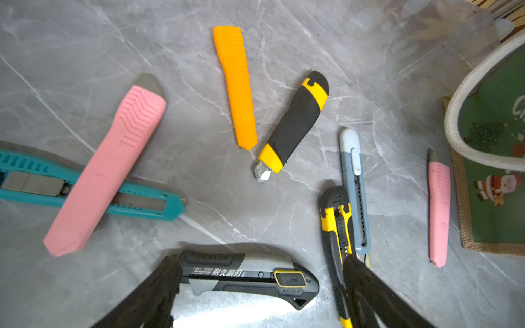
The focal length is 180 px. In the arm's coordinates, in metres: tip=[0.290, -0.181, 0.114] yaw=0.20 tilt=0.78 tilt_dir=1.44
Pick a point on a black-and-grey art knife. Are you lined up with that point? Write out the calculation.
Black-and-grey art knife: at (241, 274)
Spot straight below the gripper: (230, 239)
Gap right in the image ≈ 0.010 m
Gap up in the image ≈ -0.027 m
Image right, in the arm's axes = (cos(yaw), sin(yaw)) = (cos(0.20), sin(0.20)) = (0.980, 0.199)
Image up, in the arm's axes = (-sin(yaw), cos(yaw)) = (-0.199, 0.980)
Move = gap right × image right + gap up × image up = 0.010 × (0.980, 0.199) + (-0.027) × (-0.199, 0.980) = (0.015, -0.024) m
Goal = tip + move = (0.290, -0.181) + (0.015, -0.024) = (0.305, -0.205) m
Length of the move = √(0.015² + (-0.024)²) = 0.028 m
Lined up (within 0.02 m)? 0.028 ≥ 0.02, so no
